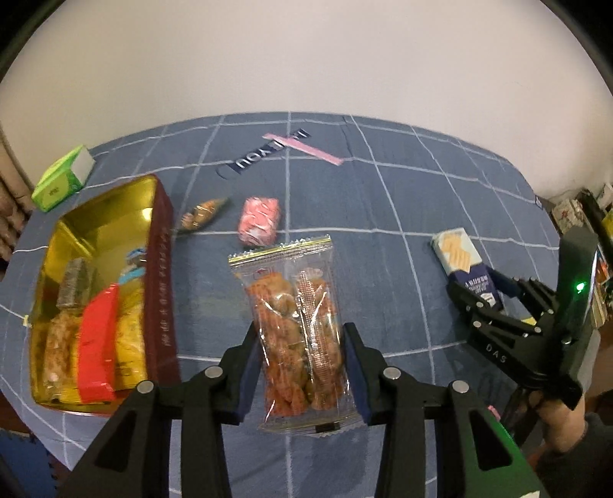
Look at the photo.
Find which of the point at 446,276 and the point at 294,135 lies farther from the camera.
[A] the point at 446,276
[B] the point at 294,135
B

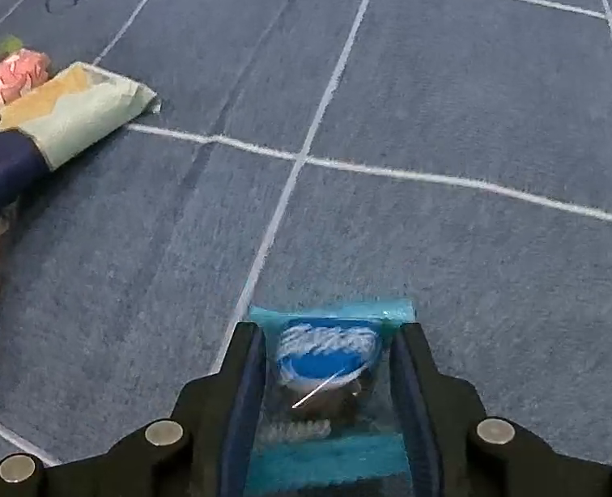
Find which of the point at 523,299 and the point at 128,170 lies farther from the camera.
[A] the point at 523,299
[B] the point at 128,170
B

